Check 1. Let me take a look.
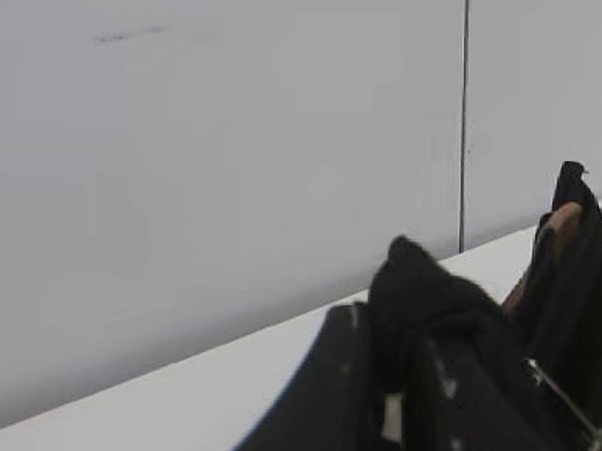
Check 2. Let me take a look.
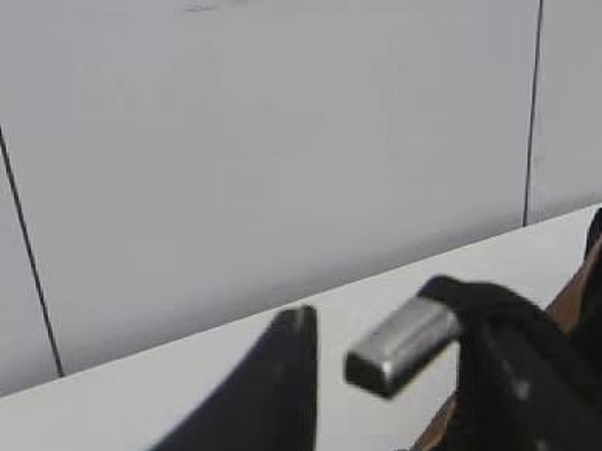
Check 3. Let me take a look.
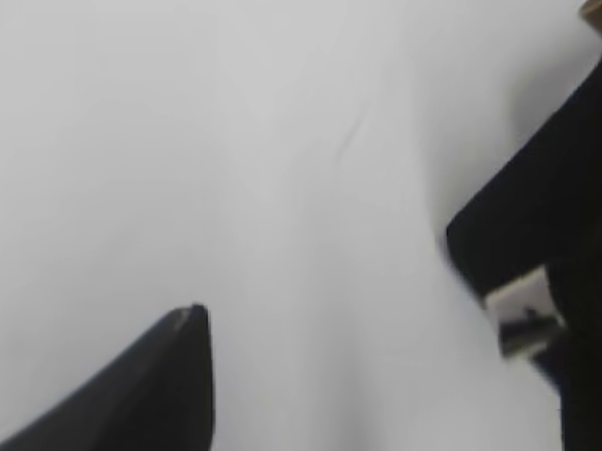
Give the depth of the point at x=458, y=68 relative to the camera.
Roughly 31.3 cm
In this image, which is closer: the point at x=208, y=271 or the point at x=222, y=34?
The point at x=208, y=271
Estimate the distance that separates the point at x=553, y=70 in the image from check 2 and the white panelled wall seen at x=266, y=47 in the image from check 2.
Roughly 23.6 cm
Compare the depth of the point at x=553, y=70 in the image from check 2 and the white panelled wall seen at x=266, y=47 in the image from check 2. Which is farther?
The point at x=553, y=70 in the image from check 2
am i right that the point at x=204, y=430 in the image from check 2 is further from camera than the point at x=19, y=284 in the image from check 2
Nope
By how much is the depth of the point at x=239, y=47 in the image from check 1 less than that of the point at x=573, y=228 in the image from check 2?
14.2 cm
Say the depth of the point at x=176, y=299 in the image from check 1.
Roughly 52.1 cm
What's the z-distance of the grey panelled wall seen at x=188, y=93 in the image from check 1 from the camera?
Roughly 46.4 cm
